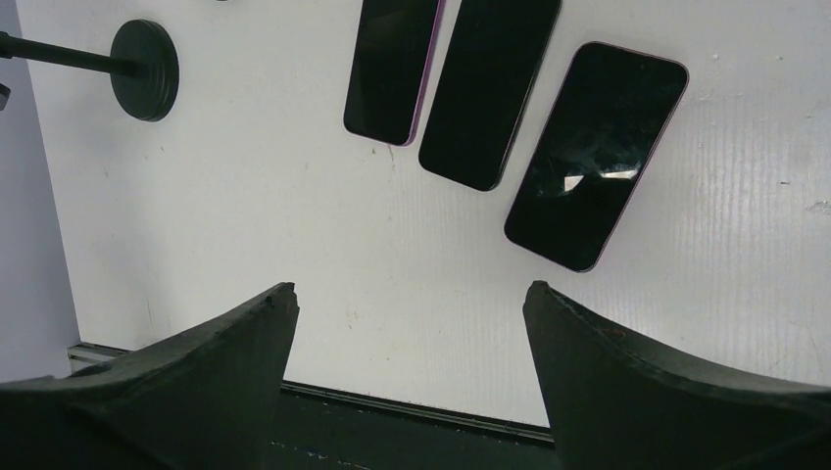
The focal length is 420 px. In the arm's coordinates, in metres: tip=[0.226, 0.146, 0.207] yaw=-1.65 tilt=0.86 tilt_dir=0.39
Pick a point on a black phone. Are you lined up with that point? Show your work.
Black phone: at (503, 28)
Going straight down, the gripper lands at: (533, 232)
Error right in the picture ~ -0.026 m
Error up in the picture ~ 0.144 m
Picture right, in the arm's axes = (cos(yaw), sin(yaw)) = (cos(-1.65), sin(-1.65)) = (-0.079, -0.997)
Picture up, in the arm's axes = (-sin(yaw), cos(yaw)) = (0.997, -0.079)
Move = error right * picture right + error up * picture up = -0.026 * (-0.079, -0.997) + 0.144 * (0.997, -0.079) = (0.146, 0.015) m
Target = tip + move = (0.226, 0.146) + (0.146, 0.015) = (0.372, 0.161) m
Length of the move = sqrt(0.146**2 + 0.015**2) = 0.147 m
Lined up (within 0.02 m)? 0.147 >= 0.02, so no
